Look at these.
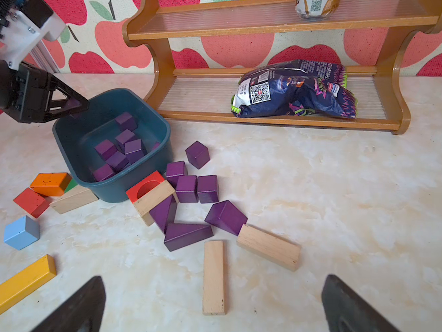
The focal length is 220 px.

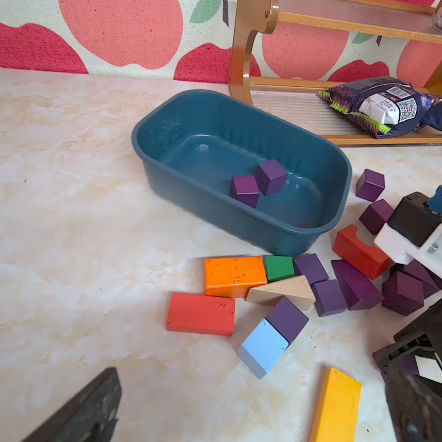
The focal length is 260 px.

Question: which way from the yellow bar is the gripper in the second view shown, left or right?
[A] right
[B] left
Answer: B

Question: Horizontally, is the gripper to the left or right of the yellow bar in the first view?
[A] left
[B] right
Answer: B

